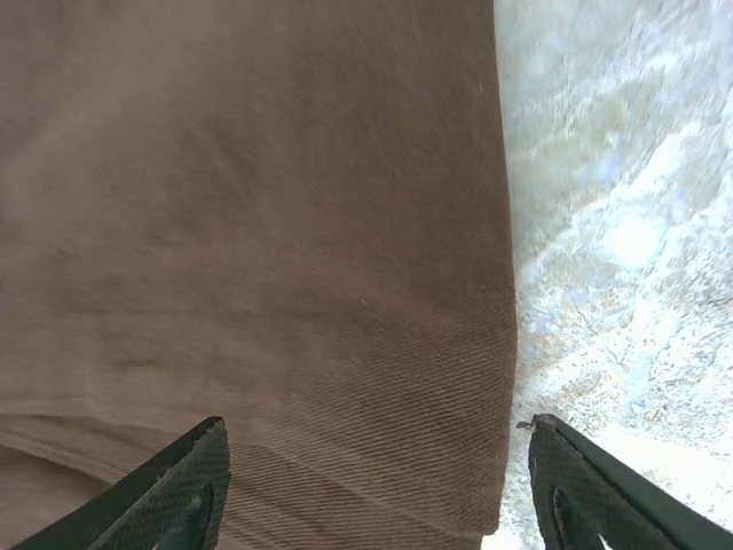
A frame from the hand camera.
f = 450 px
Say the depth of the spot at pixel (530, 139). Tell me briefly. Looks like 137 mm.
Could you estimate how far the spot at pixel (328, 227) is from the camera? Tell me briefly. It's about 151 mm away.
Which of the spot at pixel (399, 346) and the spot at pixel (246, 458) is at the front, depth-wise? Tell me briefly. Should be the spot at pixel (399, 346).
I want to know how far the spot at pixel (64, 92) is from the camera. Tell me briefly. It's 193 mm away.
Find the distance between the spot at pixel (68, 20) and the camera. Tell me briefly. It's roughly 191 mm from the lens.
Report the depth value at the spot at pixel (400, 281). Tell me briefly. The depth is 140 mm.
